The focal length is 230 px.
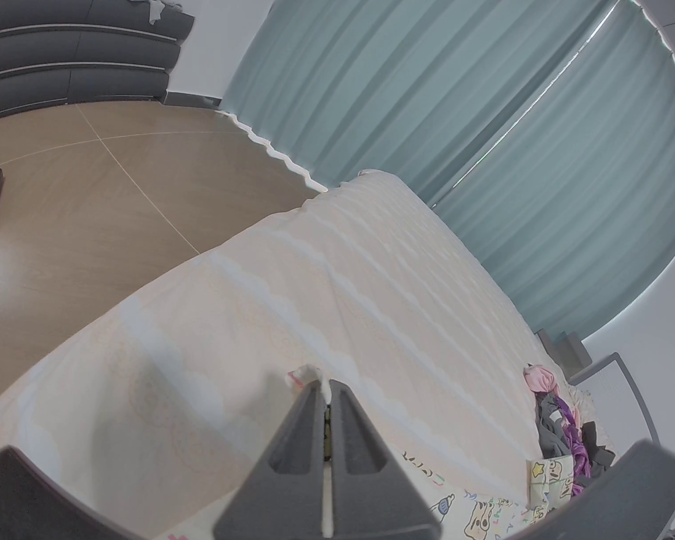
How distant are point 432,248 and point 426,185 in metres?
0.909

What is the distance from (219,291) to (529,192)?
156.3 cm

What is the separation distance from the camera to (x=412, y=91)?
1.051m

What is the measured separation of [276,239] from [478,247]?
1.432 m

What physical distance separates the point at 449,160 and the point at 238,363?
56.08 inches

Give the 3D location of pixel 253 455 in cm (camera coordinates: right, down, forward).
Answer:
(-3.8, 8.8, 8.6)

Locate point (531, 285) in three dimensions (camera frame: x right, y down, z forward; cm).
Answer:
(131.7, 11.3, 129.1)

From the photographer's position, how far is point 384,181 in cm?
73.4

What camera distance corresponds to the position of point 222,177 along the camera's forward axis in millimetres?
926

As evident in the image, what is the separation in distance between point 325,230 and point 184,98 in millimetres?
1632

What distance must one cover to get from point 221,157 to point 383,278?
114.8cm

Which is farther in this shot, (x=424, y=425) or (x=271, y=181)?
(x=271, y=181)

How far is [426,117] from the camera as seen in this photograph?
1097 millimetres

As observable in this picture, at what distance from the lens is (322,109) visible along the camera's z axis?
1244 mm

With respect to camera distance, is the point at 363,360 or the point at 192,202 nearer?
the point at 363,360

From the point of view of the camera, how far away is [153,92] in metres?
0.871

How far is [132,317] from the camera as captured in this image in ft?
0.328

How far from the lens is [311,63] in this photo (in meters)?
1.106

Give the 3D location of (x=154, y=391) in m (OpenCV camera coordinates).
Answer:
(-0.082, 0.056, 0.078)

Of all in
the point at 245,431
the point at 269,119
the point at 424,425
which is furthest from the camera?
the point at 269,119

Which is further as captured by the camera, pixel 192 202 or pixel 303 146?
pixel 303 146

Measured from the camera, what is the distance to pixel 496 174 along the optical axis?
1.080 m

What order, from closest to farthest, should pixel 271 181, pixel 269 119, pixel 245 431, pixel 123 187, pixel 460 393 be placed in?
1. pixel 245 431
2. pixel 460 393
3. pixel 123 187
4. pixel 271 181
5. pixel 269 119
